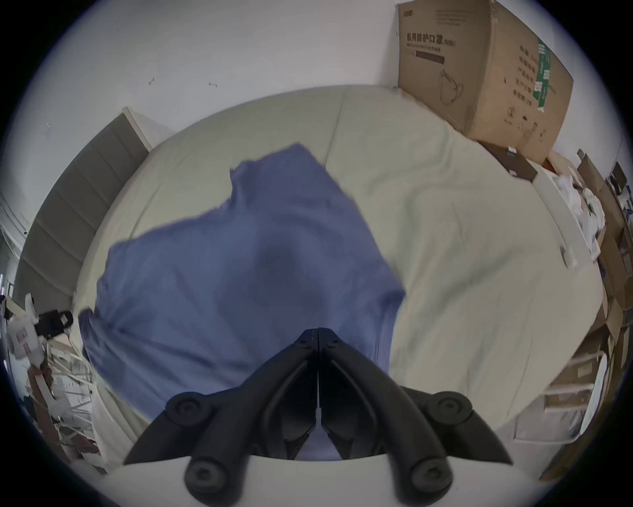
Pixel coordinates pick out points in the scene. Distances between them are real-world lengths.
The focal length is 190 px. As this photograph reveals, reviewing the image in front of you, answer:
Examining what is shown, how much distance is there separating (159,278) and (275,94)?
91.2 cm

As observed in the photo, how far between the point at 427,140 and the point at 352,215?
1.014 feet

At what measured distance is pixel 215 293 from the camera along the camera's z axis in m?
0.220

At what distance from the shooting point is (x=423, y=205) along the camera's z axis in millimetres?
244

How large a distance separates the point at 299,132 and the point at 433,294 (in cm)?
43.5

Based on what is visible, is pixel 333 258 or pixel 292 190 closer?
pixel 333 258

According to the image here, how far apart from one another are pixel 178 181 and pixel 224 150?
0.151 metres

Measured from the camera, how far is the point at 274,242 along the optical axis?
244 millimetres

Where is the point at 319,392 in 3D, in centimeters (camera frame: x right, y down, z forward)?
(0.2, 7.7, 8.6)

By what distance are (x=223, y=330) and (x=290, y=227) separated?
6.29 inches

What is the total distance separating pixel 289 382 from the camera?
2.39 inches

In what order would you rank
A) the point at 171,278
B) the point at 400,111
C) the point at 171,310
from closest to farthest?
the point at 171,310 < the point at 171,278 < the point at 400,111

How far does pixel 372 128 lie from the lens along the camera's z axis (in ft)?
1.223

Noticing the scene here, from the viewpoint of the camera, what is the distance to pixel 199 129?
1.984ft

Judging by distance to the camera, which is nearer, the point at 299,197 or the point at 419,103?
the point at 299,197

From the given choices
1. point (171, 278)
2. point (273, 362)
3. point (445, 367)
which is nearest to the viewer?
point (273, 362)

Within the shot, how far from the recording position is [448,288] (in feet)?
0.604

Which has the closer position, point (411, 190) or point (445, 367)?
point (445, 367)

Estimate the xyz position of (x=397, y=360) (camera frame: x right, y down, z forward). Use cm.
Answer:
(8.2, 10.8, 15.9)

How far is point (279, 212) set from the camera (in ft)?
0.884

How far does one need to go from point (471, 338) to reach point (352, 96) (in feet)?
2.542

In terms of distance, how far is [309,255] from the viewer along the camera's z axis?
0.228 meters

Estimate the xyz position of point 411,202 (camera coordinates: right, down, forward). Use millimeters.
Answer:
(142, -76, 248)
